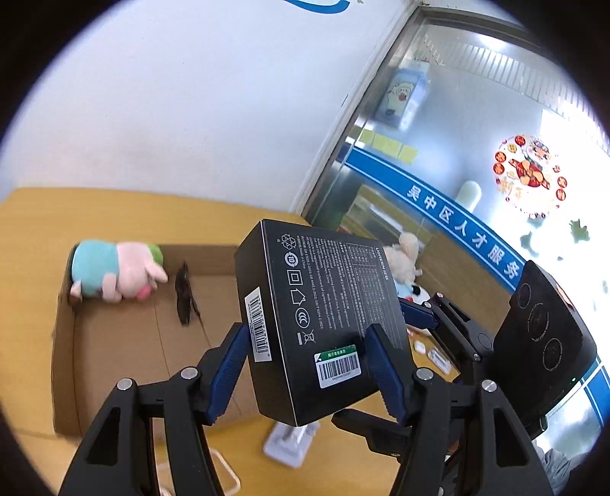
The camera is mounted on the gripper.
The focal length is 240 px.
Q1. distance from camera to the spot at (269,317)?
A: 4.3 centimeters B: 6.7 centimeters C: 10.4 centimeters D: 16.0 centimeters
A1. C

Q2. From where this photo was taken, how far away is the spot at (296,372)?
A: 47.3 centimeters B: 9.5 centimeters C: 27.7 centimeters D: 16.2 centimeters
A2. B

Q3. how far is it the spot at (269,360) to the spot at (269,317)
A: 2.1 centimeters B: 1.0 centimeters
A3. A

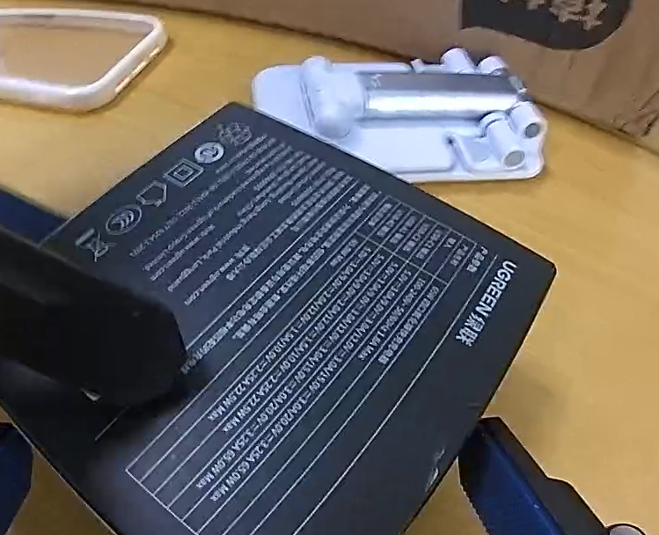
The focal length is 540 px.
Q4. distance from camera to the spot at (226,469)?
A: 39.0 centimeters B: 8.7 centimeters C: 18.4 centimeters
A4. B

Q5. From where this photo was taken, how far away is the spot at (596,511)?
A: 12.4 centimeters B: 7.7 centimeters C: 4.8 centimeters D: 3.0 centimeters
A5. A

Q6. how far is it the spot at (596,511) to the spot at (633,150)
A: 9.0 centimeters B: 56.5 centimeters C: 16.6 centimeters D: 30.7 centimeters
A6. C

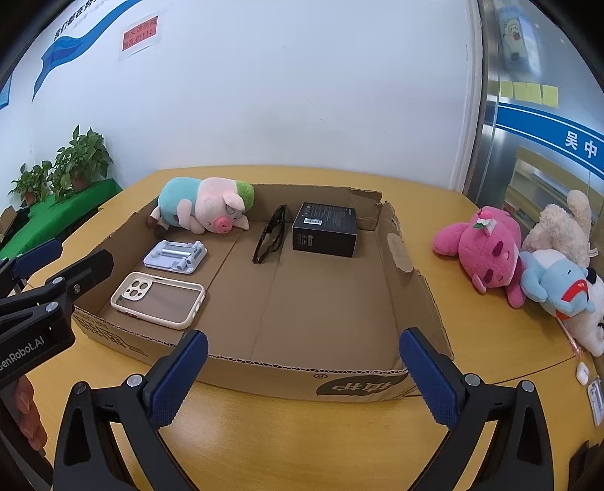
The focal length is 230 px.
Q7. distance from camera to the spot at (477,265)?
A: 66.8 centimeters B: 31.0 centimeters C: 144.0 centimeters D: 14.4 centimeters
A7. B

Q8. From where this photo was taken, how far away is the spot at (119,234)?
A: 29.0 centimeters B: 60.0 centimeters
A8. A

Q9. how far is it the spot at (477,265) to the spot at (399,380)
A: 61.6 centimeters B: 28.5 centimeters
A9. B

